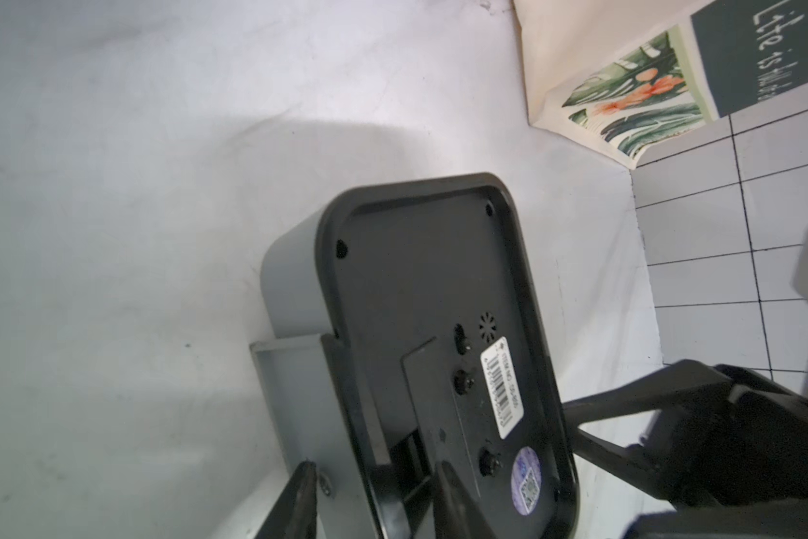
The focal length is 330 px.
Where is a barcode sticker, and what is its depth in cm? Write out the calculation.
Location: (497, 357)
Endpoints: (492, 344), (513, 428)
Apparent size = sqrt((513 - 492)^2 + (428 - 344)^2) = 87 px
Actual size: about 3.2 cm
Depth = focal length * actual size / apparent size = 330 * 3.2 / 87 = 12.1 cm
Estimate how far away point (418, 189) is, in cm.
10.1
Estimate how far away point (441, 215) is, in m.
0.114
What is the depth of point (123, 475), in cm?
7.8
